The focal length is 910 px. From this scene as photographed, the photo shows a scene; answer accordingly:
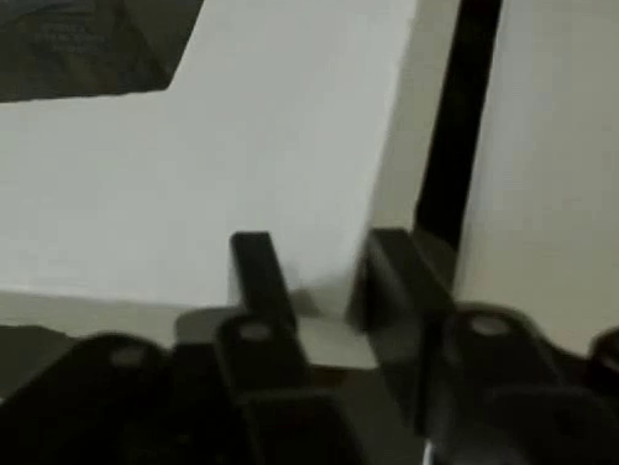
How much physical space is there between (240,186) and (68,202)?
4.4cm

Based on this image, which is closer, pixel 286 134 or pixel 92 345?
pixel 92 345

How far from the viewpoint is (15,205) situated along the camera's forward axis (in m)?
0.211

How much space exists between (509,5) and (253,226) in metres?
0.159

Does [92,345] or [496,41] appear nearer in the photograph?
[92,345]

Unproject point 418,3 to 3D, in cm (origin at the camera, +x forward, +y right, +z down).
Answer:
(19.8, 2.3, -5.0)

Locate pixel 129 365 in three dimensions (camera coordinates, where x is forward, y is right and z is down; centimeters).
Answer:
(11.7, -2.3, 1.7)

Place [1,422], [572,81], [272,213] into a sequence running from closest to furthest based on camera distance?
[1,422] < [272,213] < [572,81]

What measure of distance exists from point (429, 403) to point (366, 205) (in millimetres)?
44

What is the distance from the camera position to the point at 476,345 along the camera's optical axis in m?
0.130

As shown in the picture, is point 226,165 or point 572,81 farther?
point 572,81

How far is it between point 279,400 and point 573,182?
0.179 metres

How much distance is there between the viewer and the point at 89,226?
19.8cm

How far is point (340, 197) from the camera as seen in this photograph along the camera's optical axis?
17.8 centimetres

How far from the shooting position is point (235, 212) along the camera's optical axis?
0.186 meters

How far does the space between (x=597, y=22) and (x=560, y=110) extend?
1.36 inches

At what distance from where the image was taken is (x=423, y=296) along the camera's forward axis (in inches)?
5.80

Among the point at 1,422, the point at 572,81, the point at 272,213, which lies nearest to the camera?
the point at 1,422

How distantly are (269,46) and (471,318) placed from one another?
0.312ft

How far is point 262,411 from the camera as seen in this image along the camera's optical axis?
10.3 centimetres

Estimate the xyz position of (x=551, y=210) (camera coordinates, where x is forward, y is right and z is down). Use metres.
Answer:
(0.261, 0.065, -0.006)

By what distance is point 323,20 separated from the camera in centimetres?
20.5

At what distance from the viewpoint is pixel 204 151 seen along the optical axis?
198 mm
